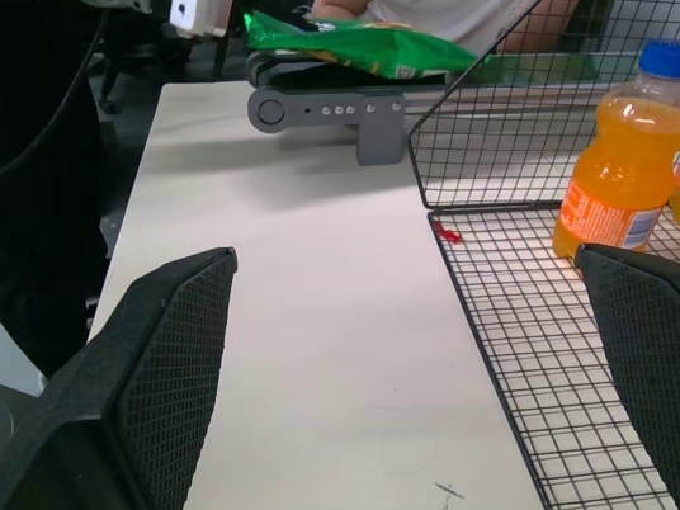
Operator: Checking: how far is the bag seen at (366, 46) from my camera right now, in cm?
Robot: Roughly 43 centimeters.
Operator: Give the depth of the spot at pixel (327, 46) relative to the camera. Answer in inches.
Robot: The camera is 16 inches from the spot at pixel (327, 46).
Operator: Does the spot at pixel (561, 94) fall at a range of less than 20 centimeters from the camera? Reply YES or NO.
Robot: NO
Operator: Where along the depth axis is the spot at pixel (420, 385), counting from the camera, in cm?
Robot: Somewhere near 28 centimeters.
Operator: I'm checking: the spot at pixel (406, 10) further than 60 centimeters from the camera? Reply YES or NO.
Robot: YES
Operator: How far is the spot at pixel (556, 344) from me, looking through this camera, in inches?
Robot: It's about 12 inches away.
